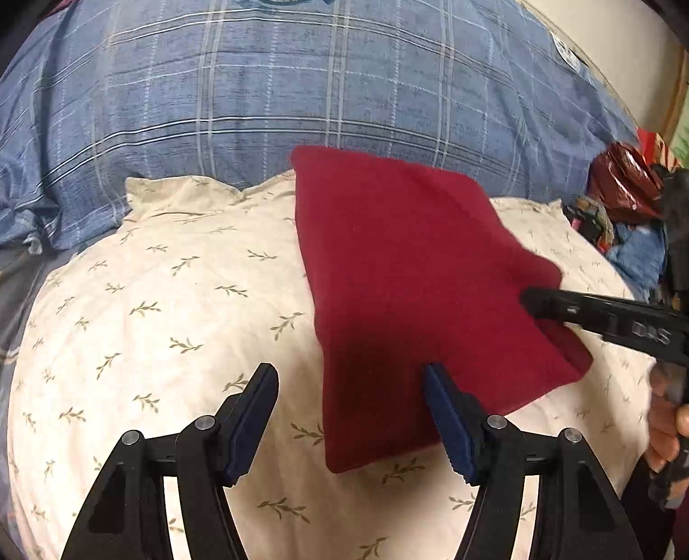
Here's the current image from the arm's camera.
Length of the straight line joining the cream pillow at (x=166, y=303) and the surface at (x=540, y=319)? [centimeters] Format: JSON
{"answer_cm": 26.0}
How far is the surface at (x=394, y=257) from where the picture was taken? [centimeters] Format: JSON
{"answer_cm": 16.2}
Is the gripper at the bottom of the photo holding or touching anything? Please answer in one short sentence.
One of its fingertips appears to be touching a dark red folded cloth.
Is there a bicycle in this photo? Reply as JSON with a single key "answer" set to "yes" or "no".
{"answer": "no"}
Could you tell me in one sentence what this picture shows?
A dark red piece of fabric is held up by a hand-held tool on the right, in front of a cream pillow with a leafy sprig print and a blue plaid fabric-covered shape, with black gripper fingers in the foreground.
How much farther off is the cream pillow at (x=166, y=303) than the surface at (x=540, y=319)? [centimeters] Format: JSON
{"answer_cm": 2.8}
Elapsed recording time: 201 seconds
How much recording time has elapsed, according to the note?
201 seconds
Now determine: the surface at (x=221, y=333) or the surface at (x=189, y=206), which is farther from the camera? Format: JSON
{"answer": "surface at (x=189, y=206)"}
